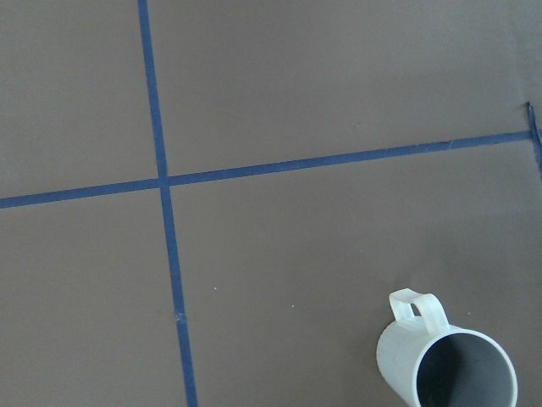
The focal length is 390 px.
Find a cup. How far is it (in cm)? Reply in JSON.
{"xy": [418, 359], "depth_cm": 29.7}
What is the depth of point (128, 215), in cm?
39.0
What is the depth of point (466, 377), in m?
0.35
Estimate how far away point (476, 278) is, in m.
0.40
